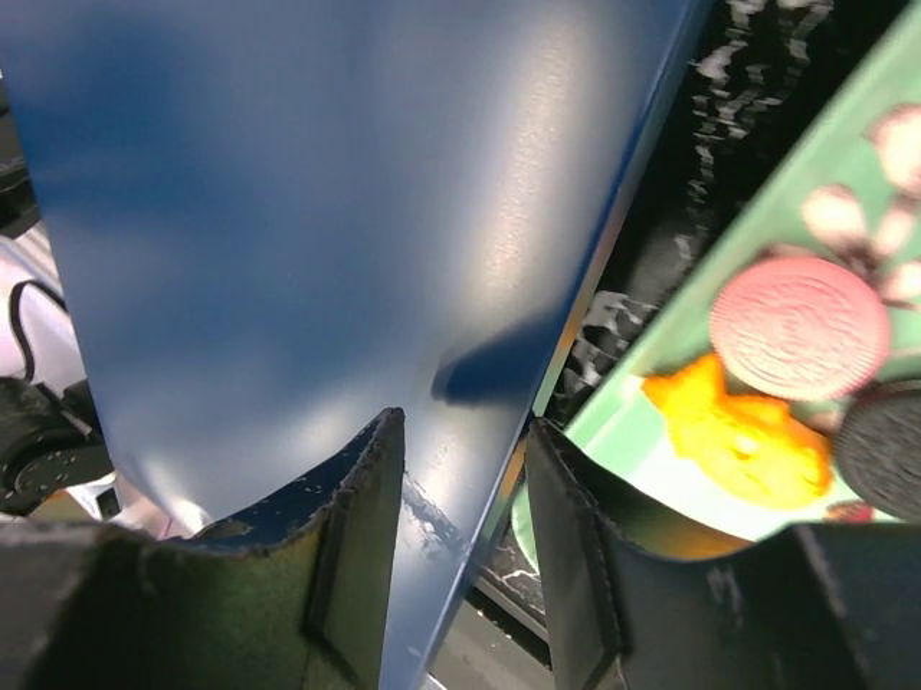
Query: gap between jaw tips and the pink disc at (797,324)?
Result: It's 10.1 cm.
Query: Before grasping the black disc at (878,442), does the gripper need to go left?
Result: no
